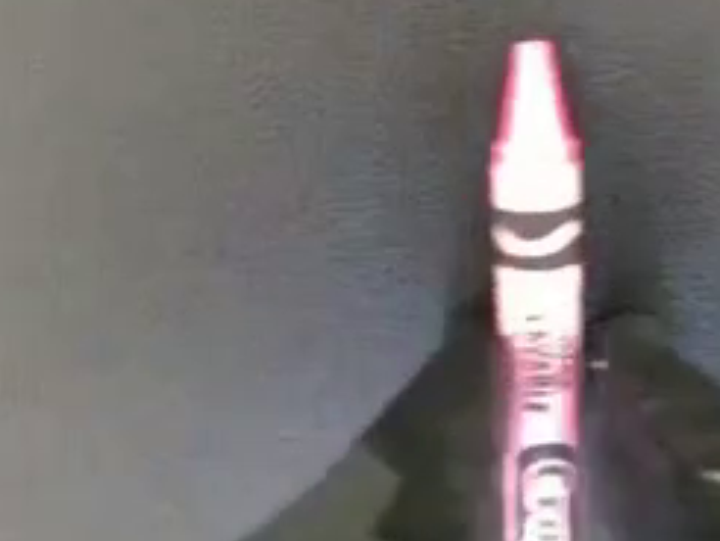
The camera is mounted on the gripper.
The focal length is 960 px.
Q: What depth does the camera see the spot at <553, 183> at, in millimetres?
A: 97 mm
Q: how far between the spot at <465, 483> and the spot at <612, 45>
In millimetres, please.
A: 49 mm
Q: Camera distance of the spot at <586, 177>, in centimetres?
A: 10.1 cm
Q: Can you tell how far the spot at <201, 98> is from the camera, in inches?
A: 4.1 in
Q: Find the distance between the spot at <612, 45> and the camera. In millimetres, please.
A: 96 mm
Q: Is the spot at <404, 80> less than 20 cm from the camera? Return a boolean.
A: true
